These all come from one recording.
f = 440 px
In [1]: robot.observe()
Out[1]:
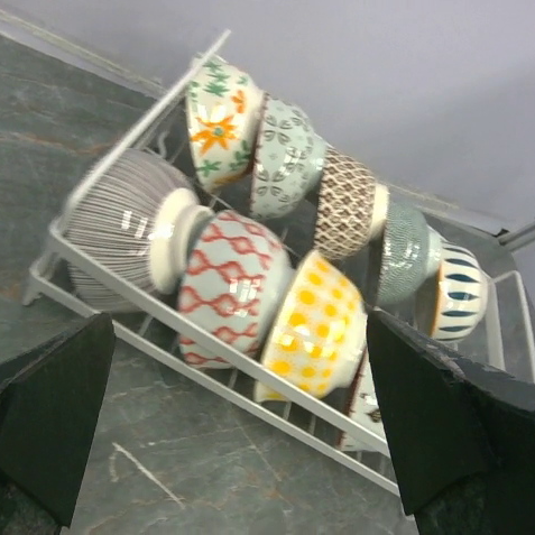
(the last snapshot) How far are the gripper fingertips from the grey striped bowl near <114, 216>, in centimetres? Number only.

12.9

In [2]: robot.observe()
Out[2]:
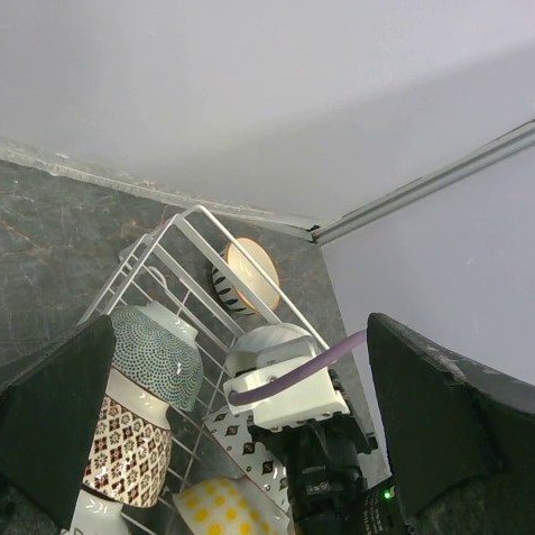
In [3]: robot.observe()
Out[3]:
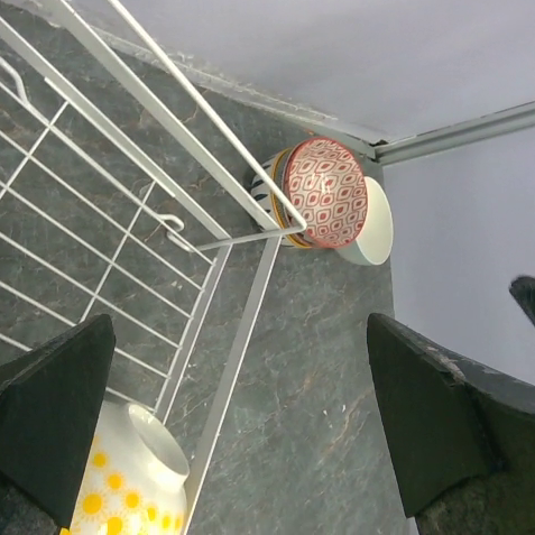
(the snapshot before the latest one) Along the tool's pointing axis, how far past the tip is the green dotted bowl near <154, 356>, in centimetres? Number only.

7.7

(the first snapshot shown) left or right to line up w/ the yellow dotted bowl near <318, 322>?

right

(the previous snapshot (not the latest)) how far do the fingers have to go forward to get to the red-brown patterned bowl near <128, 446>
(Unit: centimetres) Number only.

0.9

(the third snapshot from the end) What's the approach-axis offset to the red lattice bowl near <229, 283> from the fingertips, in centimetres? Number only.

8.0

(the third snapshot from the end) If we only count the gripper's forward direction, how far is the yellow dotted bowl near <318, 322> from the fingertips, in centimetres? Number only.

6.8

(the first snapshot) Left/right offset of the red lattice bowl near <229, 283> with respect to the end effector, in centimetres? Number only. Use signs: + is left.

0.6

